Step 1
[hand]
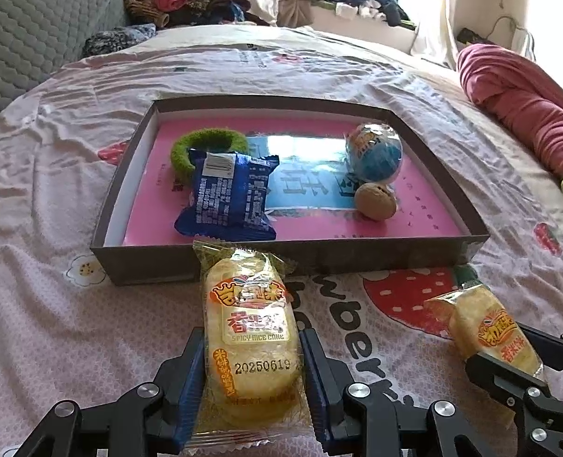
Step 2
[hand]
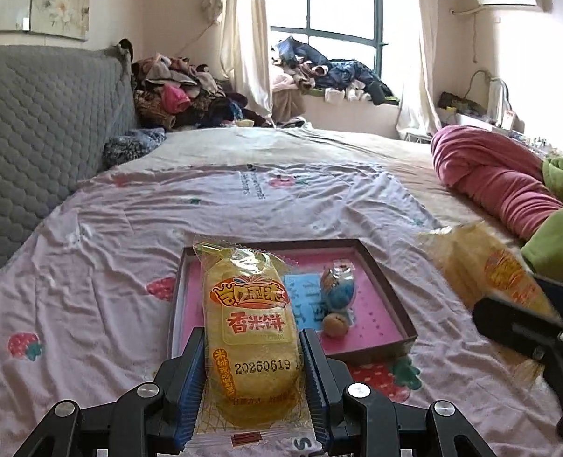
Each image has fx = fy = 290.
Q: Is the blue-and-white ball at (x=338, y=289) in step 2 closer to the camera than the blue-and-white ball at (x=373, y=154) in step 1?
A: no
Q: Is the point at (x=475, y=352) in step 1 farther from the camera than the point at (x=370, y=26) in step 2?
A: no
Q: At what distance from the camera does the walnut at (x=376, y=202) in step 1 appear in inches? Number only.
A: 8.5
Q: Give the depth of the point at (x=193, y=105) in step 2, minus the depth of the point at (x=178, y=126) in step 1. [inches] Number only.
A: 52.9
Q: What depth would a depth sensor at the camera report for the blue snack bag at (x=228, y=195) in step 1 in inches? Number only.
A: 7.6
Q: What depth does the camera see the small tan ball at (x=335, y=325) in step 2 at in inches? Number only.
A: 13.3
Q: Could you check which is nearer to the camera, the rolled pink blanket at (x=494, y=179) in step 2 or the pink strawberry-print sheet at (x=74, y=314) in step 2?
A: pink strawberry-print sheet
